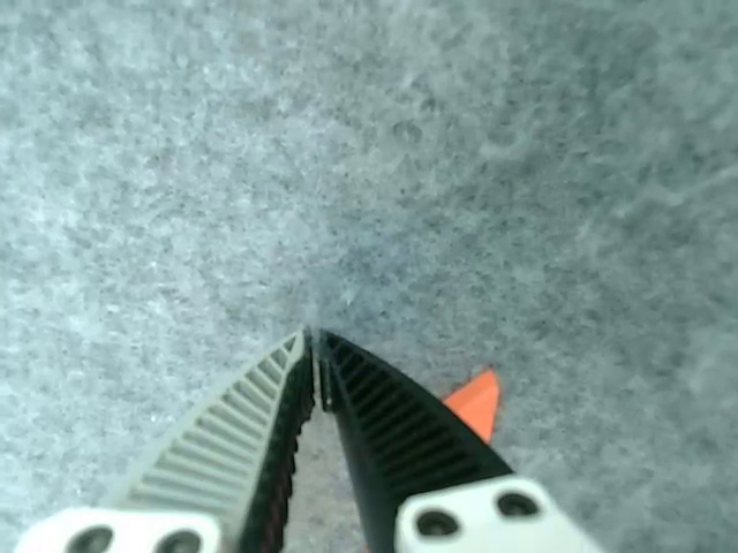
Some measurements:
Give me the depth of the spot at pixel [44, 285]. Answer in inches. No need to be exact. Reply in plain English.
Roughly 5 inches.

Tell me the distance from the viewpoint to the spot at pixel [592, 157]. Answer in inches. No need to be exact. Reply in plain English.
4 inches.

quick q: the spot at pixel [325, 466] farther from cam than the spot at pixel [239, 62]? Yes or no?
yes

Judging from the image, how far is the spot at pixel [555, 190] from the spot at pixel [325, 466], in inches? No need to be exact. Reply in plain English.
The distance is about 4 inches.

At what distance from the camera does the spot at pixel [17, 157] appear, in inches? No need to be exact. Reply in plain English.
Maybe 4 inches.

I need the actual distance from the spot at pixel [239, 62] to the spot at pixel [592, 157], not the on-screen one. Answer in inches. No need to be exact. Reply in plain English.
3 inches or so.

